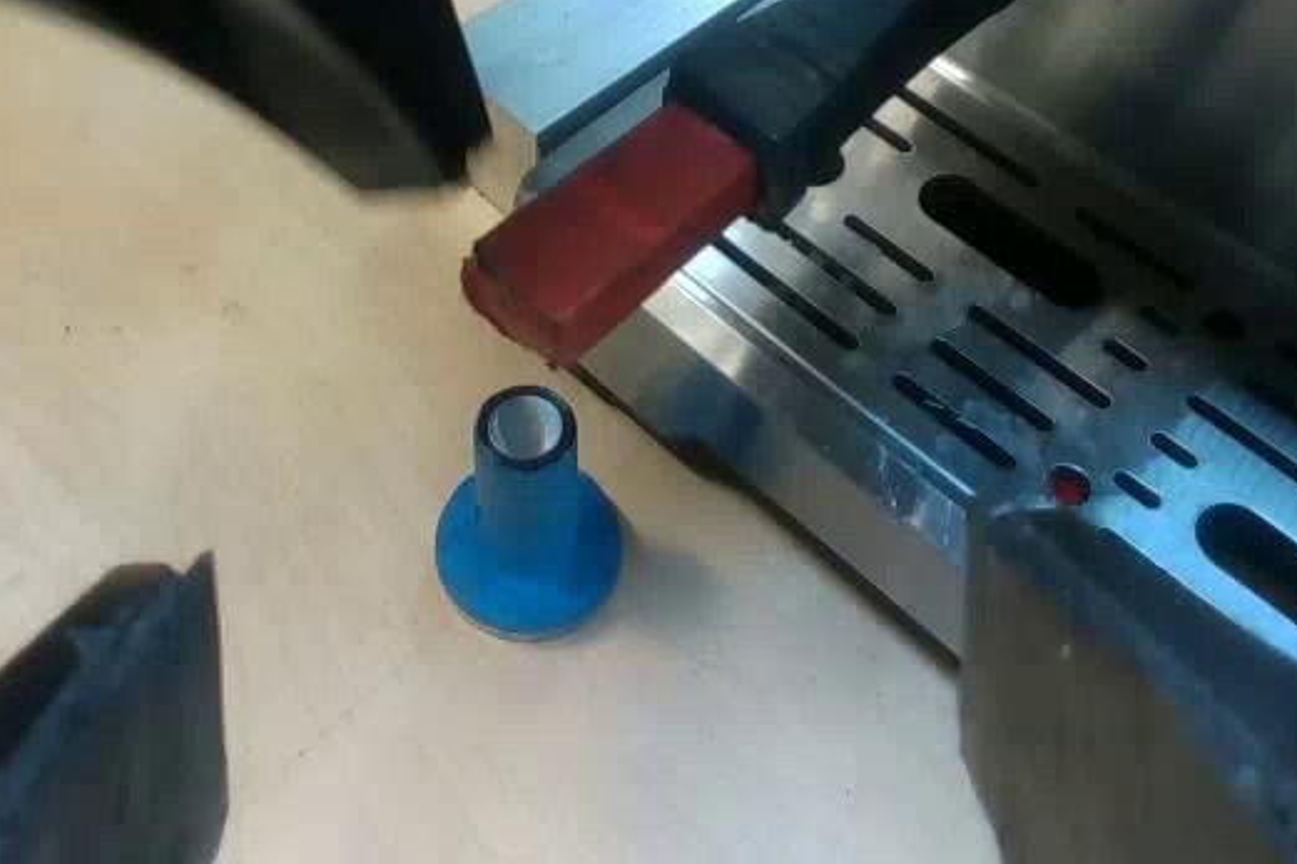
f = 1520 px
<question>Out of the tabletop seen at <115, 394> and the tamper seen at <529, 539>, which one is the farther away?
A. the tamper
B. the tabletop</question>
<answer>B.</answer>
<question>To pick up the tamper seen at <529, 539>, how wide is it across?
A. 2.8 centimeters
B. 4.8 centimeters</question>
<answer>B.</answer>
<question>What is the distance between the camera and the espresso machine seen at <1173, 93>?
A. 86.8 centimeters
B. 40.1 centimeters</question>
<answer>B.</answer>
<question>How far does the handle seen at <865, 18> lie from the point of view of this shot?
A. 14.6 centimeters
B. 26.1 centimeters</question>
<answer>B.</answer>
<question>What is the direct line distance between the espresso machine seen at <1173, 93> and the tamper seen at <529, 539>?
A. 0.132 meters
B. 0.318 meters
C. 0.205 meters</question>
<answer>C.</answer>
